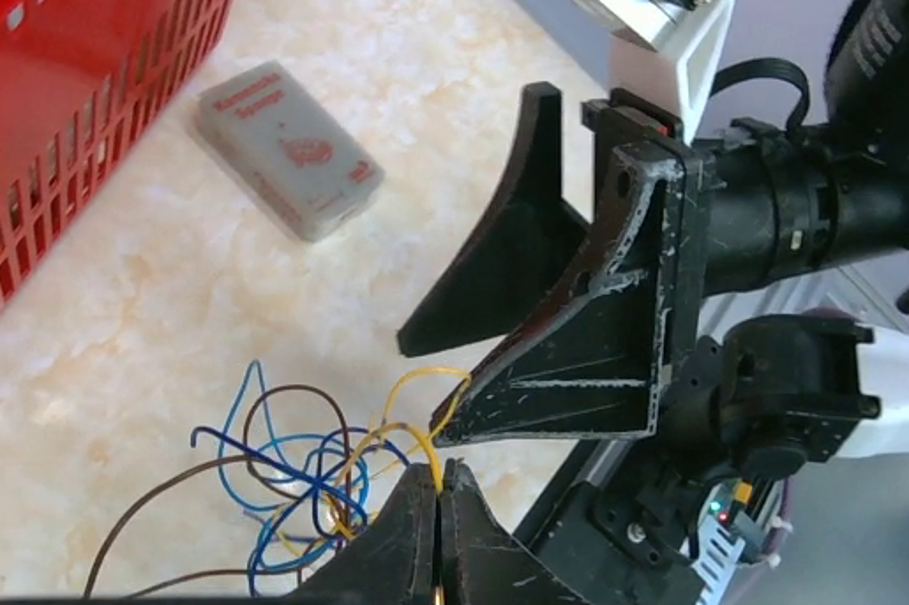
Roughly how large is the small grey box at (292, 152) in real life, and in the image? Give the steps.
True size ≈ 11.7 cm
Opposite edges: (225, 81), (351, 215)
Apparent size = √((351 − 225)² + (215 − 81)²) = 184 px
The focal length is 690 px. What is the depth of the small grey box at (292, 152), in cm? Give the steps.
Distance = focal length × true size / apparent size = 690 × 11.7 / 184 = 43.9 cm
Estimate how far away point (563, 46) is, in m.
0.622
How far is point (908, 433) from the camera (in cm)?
37.0
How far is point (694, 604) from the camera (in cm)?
46.5
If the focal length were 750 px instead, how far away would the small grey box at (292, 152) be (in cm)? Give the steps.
Distance = focal length × true size / apparent size = 750 × 11.7 / 184 = 47.7 cm
